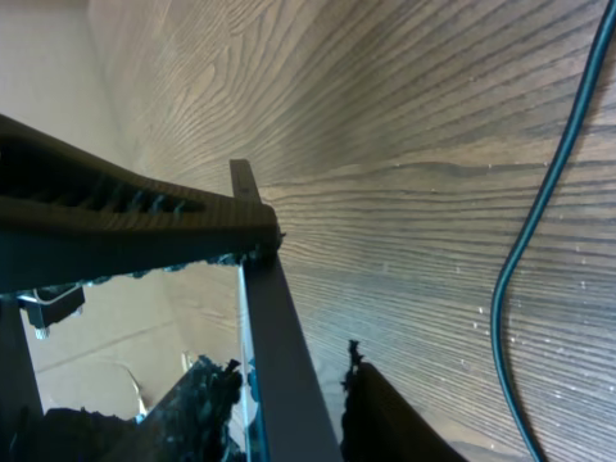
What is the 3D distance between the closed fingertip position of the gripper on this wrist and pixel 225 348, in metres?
0.55

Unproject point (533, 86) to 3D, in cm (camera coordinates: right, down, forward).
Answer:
(8.8, -5.7, 16.6)

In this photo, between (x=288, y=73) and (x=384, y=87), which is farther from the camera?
(x=288, y=73)

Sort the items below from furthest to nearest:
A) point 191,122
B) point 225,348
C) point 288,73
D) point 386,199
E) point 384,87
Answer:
point 225,348, point 191,122, point 288,73, point 386,199, point 384,87

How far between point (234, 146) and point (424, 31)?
234 mm

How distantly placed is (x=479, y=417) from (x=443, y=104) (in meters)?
0.17

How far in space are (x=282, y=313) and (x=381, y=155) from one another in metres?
0.17

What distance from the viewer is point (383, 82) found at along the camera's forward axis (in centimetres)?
22.6

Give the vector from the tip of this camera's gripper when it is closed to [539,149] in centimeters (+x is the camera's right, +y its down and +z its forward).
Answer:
(9.7, -6.7, 7.6)

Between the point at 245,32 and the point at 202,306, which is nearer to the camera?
the point at 245,32

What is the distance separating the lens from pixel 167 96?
508 mm

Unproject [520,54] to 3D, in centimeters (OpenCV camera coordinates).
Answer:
(8.4, -7.0, 16.6)

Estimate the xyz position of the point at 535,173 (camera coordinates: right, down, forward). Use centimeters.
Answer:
(9.4, -2.4, 17.4)

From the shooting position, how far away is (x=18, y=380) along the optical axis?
0.397ft

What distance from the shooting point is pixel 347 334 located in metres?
0.33

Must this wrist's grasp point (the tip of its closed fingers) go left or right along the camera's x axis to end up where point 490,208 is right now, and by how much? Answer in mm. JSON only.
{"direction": "right", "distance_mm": 88}

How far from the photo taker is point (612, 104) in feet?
0.48

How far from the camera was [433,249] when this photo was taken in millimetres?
231

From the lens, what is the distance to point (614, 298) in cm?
16.4

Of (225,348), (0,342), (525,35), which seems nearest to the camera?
(0,342)

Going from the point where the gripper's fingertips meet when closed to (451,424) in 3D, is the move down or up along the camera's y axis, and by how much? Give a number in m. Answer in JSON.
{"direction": "down", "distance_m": 0.085}

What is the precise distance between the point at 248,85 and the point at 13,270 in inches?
12.06

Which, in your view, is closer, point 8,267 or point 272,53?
point 8,267

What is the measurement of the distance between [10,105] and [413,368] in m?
0.78

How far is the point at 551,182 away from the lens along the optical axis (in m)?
0.17

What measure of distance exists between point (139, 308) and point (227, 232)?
2.634 ft

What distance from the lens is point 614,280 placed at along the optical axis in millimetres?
162
